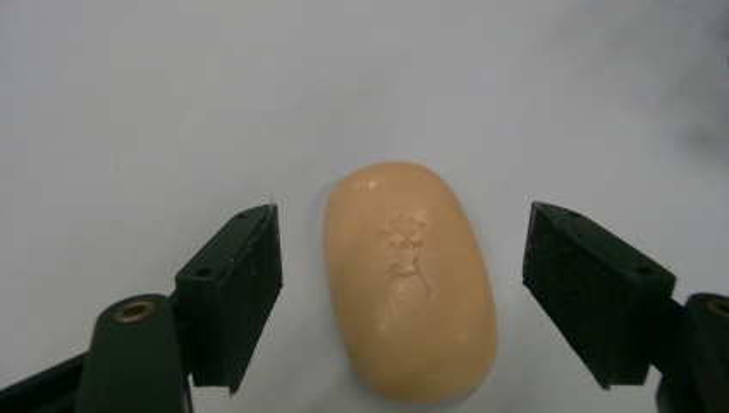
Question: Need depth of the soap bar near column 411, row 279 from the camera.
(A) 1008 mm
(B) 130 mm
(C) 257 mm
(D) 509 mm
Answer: B

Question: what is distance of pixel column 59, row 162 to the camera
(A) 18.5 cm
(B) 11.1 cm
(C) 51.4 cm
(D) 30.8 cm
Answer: A

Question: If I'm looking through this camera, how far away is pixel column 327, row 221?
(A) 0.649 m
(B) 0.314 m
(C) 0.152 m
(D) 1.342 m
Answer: C

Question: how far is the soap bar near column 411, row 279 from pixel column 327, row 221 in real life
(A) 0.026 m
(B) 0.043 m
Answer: B

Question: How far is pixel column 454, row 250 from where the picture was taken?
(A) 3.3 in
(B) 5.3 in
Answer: B

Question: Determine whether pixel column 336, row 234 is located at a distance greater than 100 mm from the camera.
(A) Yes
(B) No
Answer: A

